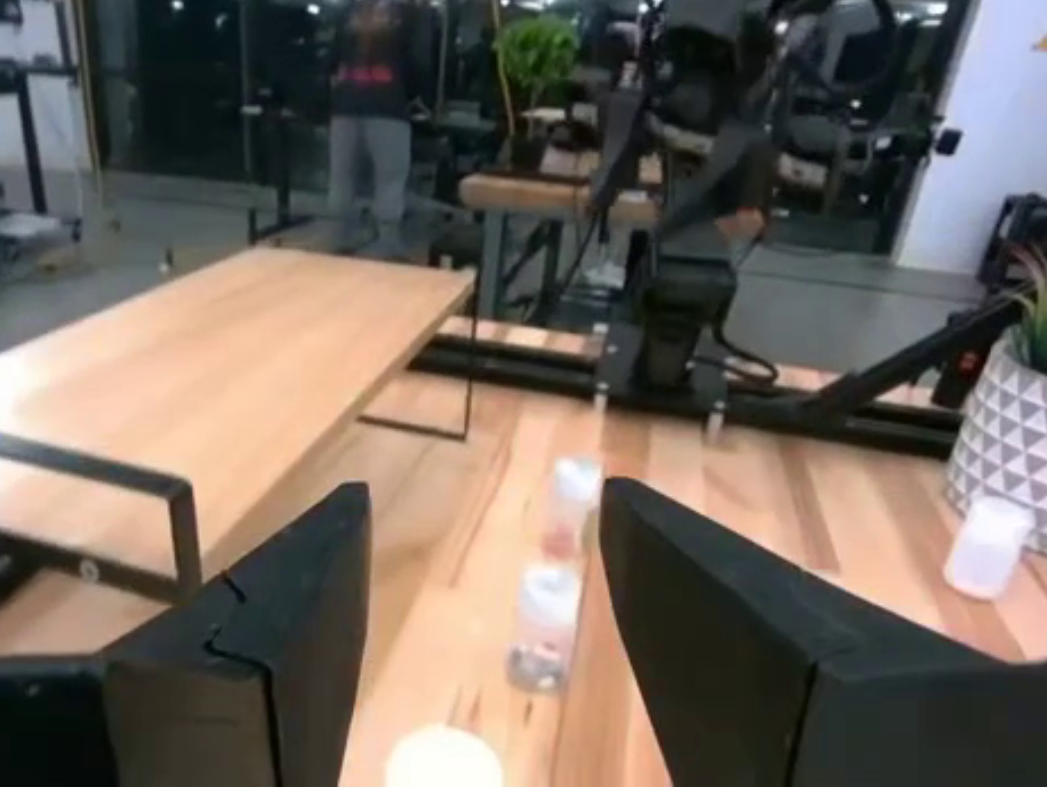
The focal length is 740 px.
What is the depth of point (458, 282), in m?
0.568
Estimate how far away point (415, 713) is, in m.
0.370
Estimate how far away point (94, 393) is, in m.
0.351
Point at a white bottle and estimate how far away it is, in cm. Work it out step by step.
Position in the image: (996, 527)
Edge pixels: (969, 595), (1007, 500)
Size in pixels = √((1007 − 969)² + (595 − 500)²) = 102 px
Real size ≈ 6.7 cm
Distance from the camera = focal length × real size ÷ size in pixels = 740 × 6.7 ÷ 102 = 48.6 cm
